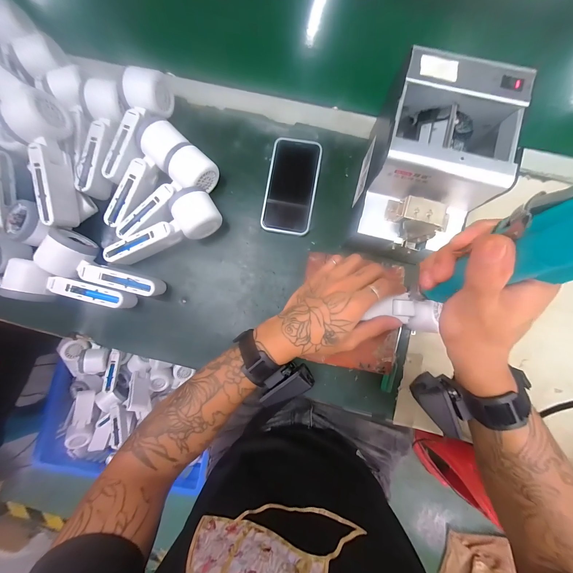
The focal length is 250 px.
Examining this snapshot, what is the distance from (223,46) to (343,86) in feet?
0.93

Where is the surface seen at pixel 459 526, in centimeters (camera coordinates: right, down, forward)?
(65.1, 90.6, 95.7)

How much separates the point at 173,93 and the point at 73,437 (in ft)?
2.68

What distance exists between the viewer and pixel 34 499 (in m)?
0.99

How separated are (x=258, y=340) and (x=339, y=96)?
2.007 feet

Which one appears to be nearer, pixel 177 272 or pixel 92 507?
pixel 92 507

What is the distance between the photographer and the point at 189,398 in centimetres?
29.9

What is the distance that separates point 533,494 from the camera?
230 mm

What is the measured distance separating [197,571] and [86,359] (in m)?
0.55

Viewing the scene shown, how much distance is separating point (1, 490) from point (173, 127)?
1.41 m

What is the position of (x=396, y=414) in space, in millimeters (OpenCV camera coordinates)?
(156, 180, 358)

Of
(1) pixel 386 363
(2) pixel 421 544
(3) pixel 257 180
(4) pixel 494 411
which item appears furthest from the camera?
(2) pixel 421 544

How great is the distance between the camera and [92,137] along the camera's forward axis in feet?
1.17

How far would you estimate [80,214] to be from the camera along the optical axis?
14.30 inches

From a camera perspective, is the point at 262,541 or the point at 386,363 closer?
the point at 262,541

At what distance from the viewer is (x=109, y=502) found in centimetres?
24.7

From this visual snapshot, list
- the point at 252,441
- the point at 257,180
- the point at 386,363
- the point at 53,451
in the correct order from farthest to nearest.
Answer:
the point at 53,451
the point at 252,441
the point at 257,180
the point at 386,363

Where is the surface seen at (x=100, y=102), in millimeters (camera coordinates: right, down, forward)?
(-263, -260, 358)

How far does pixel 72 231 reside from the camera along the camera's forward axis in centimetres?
36.2

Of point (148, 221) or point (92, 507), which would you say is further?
point (148, 221)

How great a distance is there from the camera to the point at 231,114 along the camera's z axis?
39.9cm

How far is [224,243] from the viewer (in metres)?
0.39

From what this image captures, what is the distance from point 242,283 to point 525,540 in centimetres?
41.7
